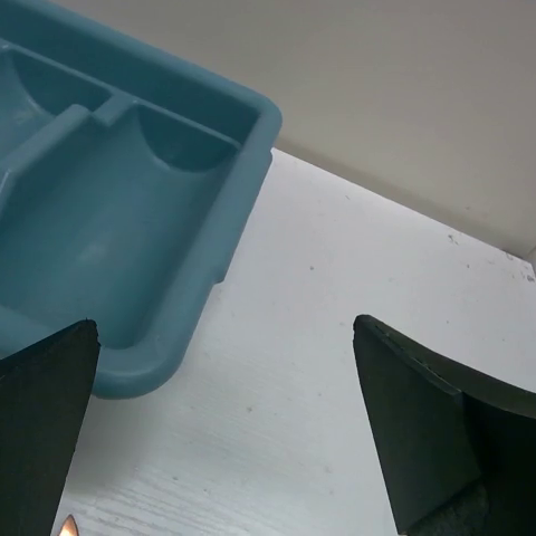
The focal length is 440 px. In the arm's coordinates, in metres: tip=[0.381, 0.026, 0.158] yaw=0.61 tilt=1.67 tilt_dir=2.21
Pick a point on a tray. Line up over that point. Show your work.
Tray: at (74, 173)
Where the gripper would land: (155, 478)
Error right in the image ≈ -0.094 m
Error up in the image ≈ 0.187 m
Image right, in the arm's axes = (cos(yaw), sin(yaw)) = (cos(0.61), sin(0.61)) = (0.820, 0.573)
Image up, in the arm's axes = (-sin(yaw), cos(yaw)) = (-0.573, 0.820)
Move = error right × image right + error up × image up = -0.094 × (0.820, 0.573) + 0.187 × (-0.573, 0.820) = (-0.184, 0.099) m
New position = tip + move = (0.381, 0.026) + (-0.184, 0.099) = (0.197, 0.125) m
Distance to move = √((-0.184)² + 0.099²) = 0.209 m
Lined up to begin with (within 0.02 m)? 0.209 ≥ 0.02, so no
